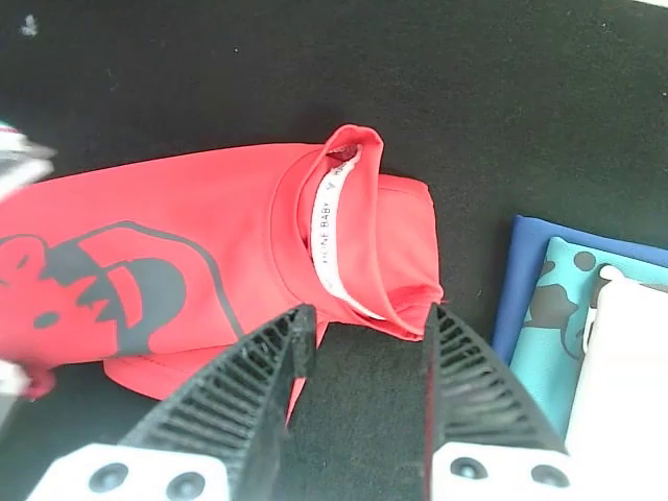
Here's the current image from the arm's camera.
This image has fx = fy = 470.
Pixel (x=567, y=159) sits 27.0 cm from the camera.
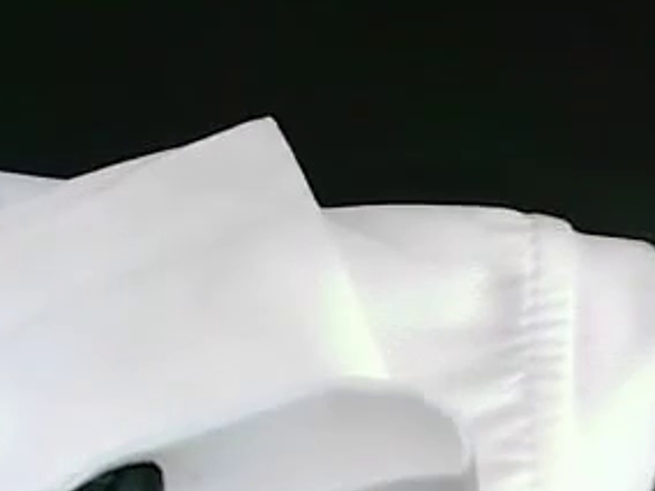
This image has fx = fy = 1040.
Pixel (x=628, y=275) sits 19.3 cm from the camera.
